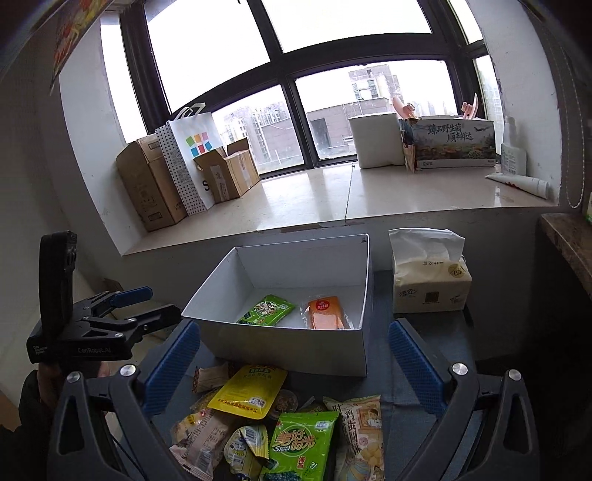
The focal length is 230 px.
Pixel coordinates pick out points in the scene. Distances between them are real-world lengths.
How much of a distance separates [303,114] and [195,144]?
1.515ft

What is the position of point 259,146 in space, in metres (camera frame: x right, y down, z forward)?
(-0.152, -0.511, 0.965)

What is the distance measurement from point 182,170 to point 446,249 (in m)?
0.88

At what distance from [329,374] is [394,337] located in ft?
0.82

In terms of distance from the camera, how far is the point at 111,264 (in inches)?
34.19

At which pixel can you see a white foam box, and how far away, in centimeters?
[376,141], 63.2 centimeters

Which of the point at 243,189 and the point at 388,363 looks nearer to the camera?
the point at 388,363

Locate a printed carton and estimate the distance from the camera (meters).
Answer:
(455, 143), 0.488 meters

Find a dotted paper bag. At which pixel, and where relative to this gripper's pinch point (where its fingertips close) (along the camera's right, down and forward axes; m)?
[188,163], offset (-0.397, -0.393, 0.628)

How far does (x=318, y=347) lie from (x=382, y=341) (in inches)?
5.14

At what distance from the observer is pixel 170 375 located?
0.241 ft

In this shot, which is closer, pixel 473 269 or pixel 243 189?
pixel 473 269

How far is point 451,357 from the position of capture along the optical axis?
0.25 m

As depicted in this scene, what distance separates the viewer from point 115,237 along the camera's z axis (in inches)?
29.69

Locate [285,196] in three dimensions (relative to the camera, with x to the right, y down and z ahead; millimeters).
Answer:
(-20, -179, 669)

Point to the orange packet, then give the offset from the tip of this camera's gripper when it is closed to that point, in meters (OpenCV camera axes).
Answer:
[326,313], offset (0.060, 0.066, 0.268)

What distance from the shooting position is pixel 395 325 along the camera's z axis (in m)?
0.10

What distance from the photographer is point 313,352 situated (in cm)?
27.8

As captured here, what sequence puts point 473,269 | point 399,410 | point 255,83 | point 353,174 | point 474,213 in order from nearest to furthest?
1. point 399,410
2. point 474,213
3. point 473,269
4. point 353,174
5. point 255,83

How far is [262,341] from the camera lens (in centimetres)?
29.6

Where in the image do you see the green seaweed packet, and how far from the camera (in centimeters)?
(266, 311), 44.2 centimeters

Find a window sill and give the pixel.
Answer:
(315, 200)

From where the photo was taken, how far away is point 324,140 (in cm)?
87.5
